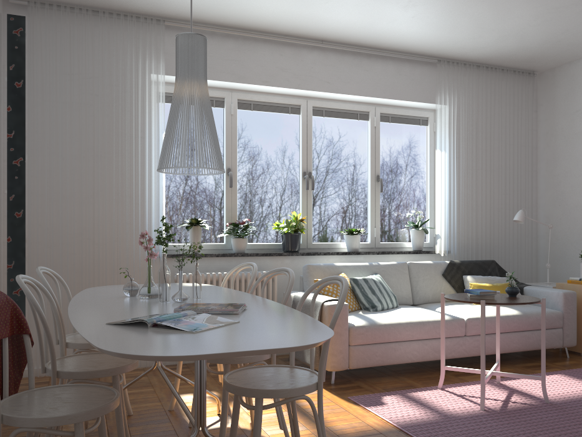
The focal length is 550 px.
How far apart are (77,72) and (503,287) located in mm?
4057

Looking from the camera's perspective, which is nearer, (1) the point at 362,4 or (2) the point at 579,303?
(1) the point at 362,4

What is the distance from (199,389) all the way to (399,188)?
4172 millimetres

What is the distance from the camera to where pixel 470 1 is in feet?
14.2

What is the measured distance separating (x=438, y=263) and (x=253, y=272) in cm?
251

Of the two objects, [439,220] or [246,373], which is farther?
[439,220]

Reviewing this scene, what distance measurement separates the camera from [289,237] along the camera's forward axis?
16.7 ft

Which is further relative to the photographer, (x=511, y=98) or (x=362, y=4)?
(x=511, y=98)

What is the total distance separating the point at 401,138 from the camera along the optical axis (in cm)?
586

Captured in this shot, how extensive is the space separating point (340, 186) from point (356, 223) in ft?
1.35

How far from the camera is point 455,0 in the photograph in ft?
14.1

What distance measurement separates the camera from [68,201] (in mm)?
4348

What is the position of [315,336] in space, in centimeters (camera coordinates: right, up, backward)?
(8, -38, -175)

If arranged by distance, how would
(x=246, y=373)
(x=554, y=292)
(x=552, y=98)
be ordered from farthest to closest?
(x=552, y=98) > (x=554, y=292) > (x=246, y=373)

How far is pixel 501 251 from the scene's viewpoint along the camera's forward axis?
5.88 meters

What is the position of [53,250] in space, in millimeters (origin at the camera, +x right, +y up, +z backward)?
(-1831, -244, -4300)

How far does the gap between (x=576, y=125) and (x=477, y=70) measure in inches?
45.8

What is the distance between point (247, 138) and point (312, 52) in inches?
39.9

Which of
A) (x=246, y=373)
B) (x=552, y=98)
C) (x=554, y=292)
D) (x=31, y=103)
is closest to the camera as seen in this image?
(x=246, y=373)

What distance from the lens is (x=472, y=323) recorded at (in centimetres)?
442

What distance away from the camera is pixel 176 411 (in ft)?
11.2

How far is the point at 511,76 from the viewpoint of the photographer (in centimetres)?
599

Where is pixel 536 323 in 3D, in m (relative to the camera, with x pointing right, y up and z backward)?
(2.10, -0.89, -4.66)
